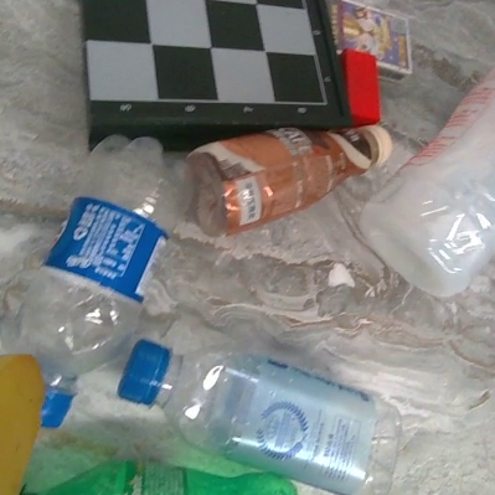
Q1. If a lamp at the camera lit two equally pale objects, which would get less light, the red block located at [360, 66] or the green bottle located at [112, 477]?
A1. the red block

Q2. Working leftmost-first in the camera view, which should be grasped before the other, the brownish-orange bottle located at [252, 179] or the green bottle located at [112, 477]?
A2. the green bottle

Q3. If this photo were flipped upside down, would the red block located at [360, 66] appear below the green bottle located at [112, 477]?
A3. yes

Q4. A hand reaching in from which edge of the photo is less likely to knock the green bottle located at [112, 477], left or right?
A4. right

Q5. From the camera's view, is the claim 'the brownish-orange bottle located at [252, 179] is not right of the red block located at [360, 66]' mistaken?
A5. no

